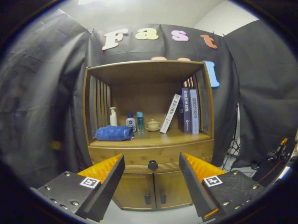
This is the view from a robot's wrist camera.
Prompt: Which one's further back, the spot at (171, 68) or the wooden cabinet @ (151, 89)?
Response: wooden cabinet @ (151, 89)

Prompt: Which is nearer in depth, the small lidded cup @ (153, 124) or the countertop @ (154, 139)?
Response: countertop

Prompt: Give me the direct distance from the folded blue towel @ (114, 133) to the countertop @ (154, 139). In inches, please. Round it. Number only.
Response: 7

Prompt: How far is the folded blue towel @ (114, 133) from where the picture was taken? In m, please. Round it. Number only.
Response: 0.45

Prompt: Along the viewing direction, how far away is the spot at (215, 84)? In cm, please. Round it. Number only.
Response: 84

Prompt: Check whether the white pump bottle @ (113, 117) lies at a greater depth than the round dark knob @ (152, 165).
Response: Yes

